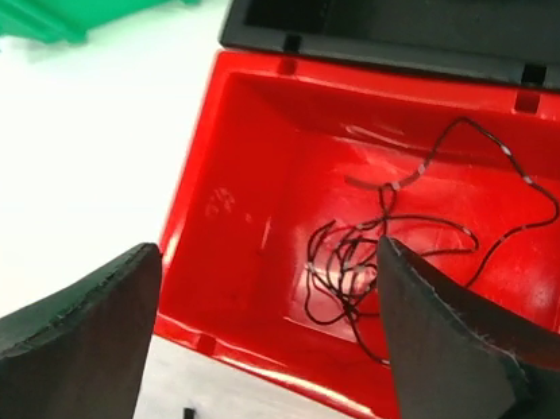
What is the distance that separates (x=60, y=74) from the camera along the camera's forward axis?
0.361 metres

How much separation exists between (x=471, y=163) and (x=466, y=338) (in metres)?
0.181

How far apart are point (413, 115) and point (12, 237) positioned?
0.279 metres

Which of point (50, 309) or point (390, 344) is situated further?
point (390, 344)

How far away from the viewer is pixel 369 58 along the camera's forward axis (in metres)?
0.193

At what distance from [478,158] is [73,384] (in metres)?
0.198

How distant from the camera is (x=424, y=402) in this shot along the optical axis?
102 millimetres

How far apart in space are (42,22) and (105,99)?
0.059m

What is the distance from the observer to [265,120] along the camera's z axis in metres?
0.247

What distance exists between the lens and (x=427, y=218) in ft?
0.829

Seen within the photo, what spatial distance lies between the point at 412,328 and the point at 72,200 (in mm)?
281

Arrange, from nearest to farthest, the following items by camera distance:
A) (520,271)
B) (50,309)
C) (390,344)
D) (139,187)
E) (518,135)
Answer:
(50,309) → (390,344) → (518,135) → (520,271) → (139,187)

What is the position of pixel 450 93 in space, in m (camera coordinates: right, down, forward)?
(0.059, -0.040, 0.182)

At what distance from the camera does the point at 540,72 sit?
6.74 inches

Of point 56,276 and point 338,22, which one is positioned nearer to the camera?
point 338,22

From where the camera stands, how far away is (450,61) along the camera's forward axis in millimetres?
182

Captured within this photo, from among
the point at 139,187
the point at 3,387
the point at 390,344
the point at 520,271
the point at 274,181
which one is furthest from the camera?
the point at 139,187

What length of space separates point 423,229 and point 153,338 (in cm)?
15.9

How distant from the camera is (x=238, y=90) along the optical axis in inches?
8.79

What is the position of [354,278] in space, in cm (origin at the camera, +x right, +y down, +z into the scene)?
(3.6, 3.3, 26.1)

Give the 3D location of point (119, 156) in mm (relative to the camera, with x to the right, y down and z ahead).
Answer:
(-100, -33, 331)

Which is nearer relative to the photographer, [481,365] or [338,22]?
[481,365]

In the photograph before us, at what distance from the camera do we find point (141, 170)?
1.060 feet
